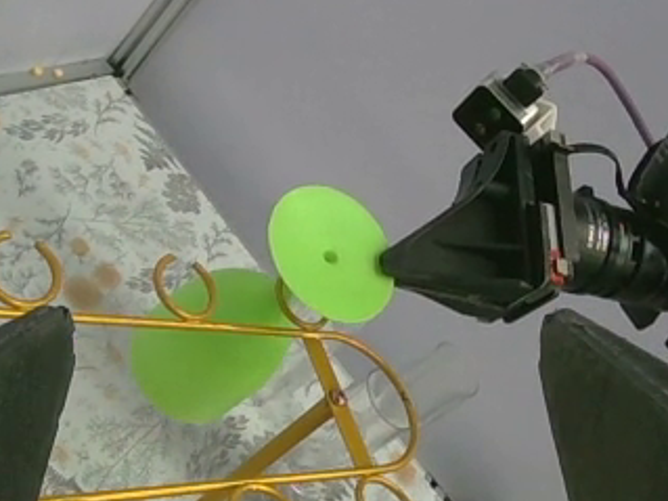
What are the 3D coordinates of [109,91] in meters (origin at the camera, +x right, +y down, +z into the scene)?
(-0.269, -0.191, 0.967)

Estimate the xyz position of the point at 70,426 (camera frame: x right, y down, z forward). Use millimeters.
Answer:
(-220, 146, 681)

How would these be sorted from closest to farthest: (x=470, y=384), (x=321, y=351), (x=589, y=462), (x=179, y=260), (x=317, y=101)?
(x=589, y=462)
(x=321, y=351)
(x=470, y=384)
(x=179, y=260)
(x=317, y=101)

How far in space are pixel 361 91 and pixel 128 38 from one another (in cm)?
31.6

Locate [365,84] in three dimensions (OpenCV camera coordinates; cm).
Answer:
(3.5, -18.6, 91.0)

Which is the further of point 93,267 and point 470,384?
point 93,267

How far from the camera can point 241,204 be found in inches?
40.68

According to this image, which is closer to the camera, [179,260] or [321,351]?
[321,351]

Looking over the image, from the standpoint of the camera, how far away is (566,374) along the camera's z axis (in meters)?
0.135

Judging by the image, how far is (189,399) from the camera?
458mm

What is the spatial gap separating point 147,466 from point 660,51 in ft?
1.972

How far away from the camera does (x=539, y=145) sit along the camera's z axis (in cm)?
46.9

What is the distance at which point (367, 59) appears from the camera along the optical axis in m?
0.900

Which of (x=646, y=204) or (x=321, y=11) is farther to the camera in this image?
(x=321, y=11)

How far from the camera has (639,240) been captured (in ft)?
1.554

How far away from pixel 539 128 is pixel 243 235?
1.865 ft

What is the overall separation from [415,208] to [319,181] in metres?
0.125

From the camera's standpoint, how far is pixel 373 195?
0.947 m

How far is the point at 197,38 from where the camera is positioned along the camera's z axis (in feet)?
3.253

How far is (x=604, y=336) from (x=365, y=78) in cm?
80.8

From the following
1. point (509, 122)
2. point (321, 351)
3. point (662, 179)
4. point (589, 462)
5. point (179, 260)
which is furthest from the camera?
point (179, 260)

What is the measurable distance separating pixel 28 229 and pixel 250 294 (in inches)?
17.42

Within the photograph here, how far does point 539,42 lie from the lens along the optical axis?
2.656 feet
